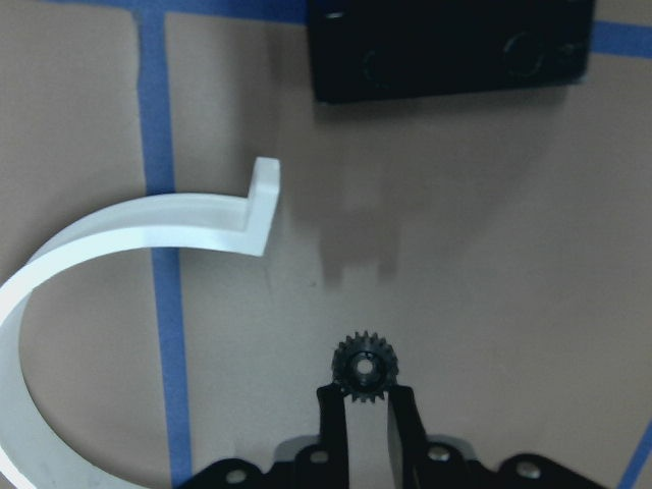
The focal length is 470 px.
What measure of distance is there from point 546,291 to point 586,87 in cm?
8.3

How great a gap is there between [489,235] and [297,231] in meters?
0.075

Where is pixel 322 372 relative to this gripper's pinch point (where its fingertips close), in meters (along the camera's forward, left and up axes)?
(0.045, 0.015, 0.002)

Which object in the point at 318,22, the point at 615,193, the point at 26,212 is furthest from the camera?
the point at 615,193

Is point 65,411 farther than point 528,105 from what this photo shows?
Yes

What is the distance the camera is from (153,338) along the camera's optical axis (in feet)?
0.618

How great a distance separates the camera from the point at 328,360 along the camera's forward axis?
0.202m

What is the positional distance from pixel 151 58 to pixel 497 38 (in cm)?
10.5

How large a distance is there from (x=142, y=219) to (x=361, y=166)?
0.075 meters

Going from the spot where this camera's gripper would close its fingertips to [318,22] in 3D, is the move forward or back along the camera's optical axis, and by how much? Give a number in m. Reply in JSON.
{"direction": "back", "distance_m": 0.025}

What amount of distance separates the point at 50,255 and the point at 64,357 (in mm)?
64

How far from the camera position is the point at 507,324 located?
20.4 centimetres

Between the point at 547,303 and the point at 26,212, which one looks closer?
the point at 26,212

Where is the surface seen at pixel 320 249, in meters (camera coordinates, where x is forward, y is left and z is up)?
(0.178, 0.004, -0.002)

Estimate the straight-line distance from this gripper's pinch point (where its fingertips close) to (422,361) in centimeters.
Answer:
5.6

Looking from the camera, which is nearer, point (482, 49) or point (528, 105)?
point (482, 49)

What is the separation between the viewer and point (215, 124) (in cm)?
15.4

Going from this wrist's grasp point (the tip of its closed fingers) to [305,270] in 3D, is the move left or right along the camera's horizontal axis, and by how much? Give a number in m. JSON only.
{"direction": "left", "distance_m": 0.022}

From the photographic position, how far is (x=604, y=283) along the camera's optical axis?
0.656 ft

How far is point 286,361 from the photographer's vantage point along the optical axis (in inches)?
7.88

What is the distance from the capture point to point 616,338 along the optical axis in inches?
8.46

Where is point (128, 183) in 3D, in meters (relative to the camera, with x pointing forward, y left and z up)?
(0.160, 0.068, 0.020)

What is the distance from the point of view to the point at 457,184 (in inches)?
6.81

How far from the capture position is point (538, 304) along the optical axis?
201 mm

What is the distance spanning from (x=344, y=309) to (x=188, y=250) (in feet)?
0.215

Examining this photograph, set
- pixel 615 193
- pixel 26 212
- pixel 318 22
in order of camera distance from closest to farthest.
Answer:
pixel 318 22, pixel 26 212, pixel 615 193

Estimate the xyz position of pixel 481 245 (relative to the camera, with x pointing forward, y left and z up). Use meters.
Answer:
(0.185, -0.059, -0.001)
